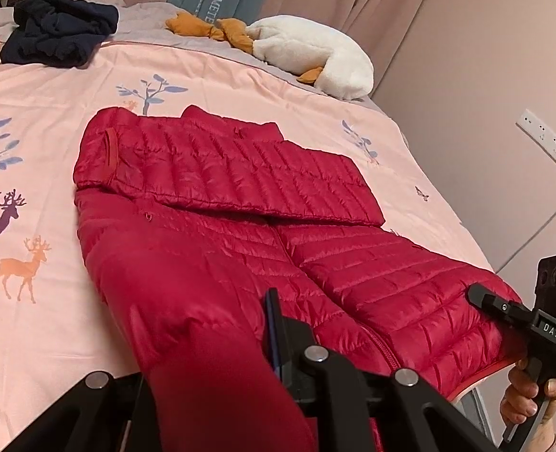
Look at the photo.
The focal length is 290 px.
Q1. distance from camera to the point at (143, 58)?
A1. 59.7 centimetres.

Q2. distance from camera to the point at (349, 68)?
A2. 86.9 centimetres.

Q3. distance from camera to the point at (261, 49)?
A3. 82.9 centimetres.

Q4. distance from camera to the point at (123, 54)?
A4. 57.2 centimetres.

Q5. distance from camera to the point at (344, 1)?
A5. 119.4 centimetres.

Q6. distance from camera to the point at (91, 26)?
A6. 48.3 centimetres.

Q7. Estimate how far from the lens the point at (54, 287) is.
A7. 20.2 centimetres.

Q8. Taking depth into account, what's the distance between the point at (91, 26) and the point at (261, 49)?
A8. 53.1 centimetres.

